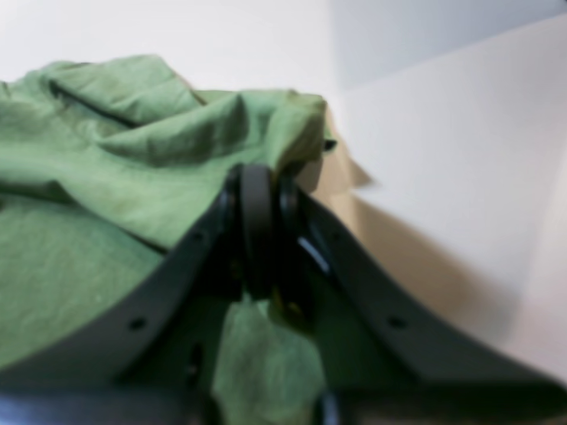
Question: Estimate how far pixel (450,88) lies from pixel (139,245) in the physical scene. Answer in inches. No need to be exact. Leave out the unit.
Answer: 8

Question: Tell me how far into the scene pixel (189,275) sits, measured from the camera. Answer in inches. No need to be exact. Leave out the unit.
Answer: 3

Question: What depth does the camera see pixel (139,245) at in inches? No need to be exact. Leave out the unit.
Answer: 6

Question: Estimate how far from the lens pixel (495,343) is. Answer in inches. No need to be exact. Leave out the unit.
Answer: 6

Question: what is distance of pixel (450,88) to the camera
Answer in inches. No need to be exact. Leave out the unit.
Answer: 8

